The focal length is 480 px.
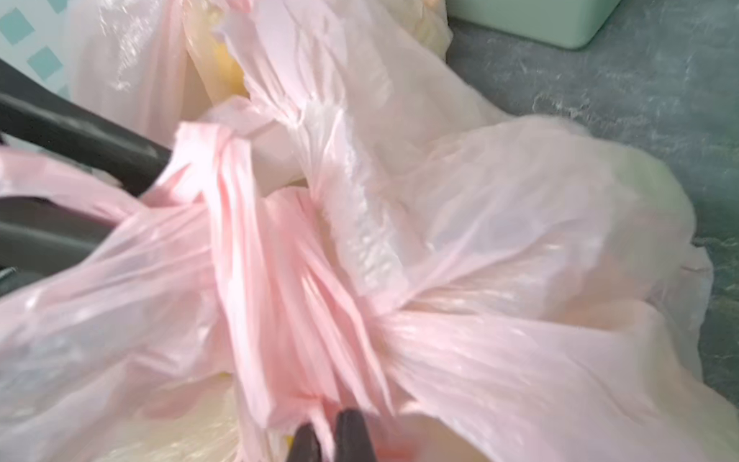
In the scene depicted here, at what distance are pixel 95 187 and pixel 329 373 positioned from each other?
6.1cm

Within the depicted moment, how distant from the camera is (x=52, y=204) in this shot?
93mm

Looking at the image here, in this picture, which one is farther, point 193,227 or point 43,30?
point 43,30

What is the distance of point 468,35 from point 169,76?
29.0 cm

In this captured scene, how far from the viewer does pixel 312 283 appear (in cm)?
11.0

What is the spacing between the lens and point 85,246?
3.68 inches

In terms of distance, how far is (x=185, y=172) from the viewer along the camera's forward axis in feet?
0.368

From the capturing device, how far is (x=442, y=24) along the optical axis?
1.199 feet

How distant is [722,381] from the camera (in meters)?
0.279

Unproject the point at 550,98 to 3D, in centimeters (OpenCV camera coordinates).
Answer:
(14.4, -10.2, 39.9)

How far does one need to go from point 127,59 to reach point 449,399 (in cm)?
26.7

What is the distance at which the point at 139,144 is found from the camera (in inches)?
4.51

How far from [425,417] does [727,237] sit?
0.296 m

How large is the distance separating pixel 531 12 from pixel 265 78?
0.336m

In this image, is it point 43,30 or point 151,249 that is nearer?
point 151,249

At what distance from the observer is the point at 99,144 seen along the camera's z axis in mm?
111

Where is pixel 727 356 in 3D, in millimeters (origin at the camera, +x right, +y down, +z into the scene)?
(189, 61, 284)

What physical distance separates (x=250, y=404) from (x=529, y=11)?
0.396 meters

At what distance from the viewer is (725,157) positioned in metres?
0.345

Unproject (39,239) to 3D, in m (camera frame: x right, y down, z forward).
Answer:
(-0.066, 0.001, 0.090)
